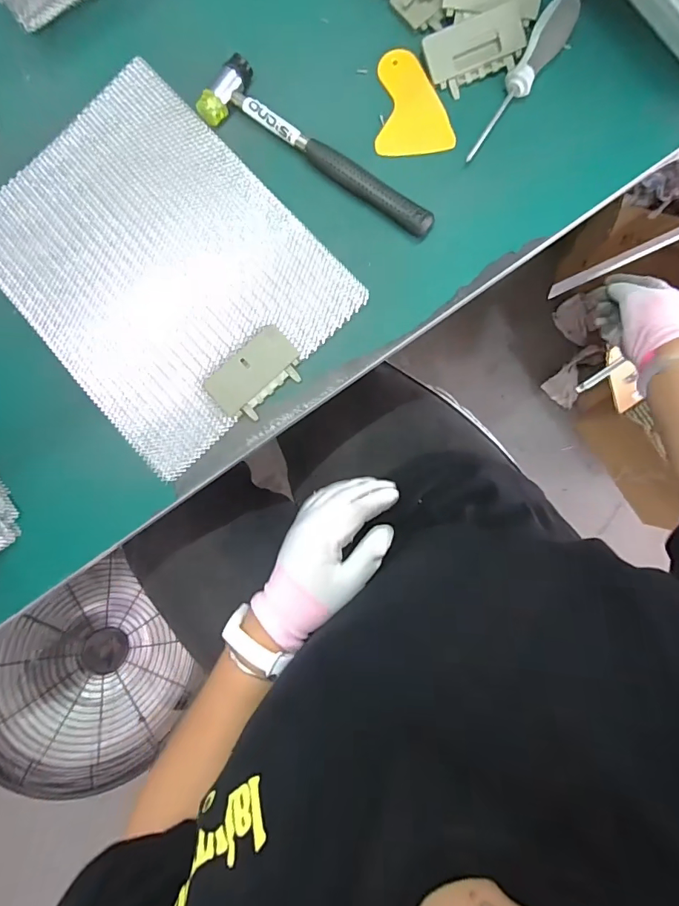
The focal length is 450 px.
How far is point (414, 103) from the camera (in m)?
0.42
